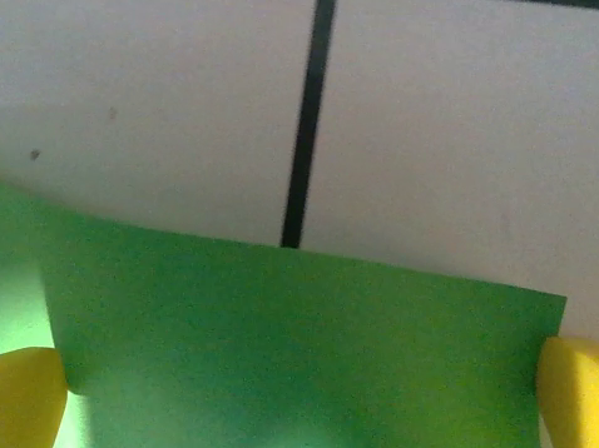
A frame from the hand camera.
**Measured only along the gripper's pointing direction, how far away from the fingertips is the green sheet at pixel x=226, y=361?**
0.2 in

**In which lateral direction, left or right, does the green sheet at pixel x=226, y=361 sit relative to the gripper?
A) left
B) right**
A

